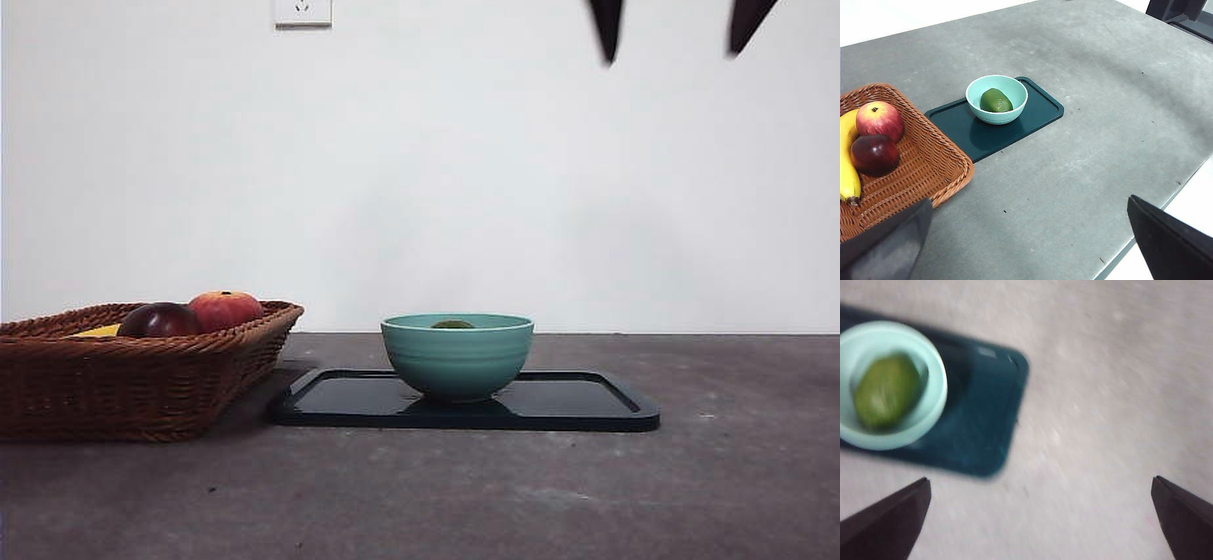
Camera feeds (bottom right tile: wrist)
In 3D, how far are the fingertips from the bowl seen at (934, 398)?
232 millimeters
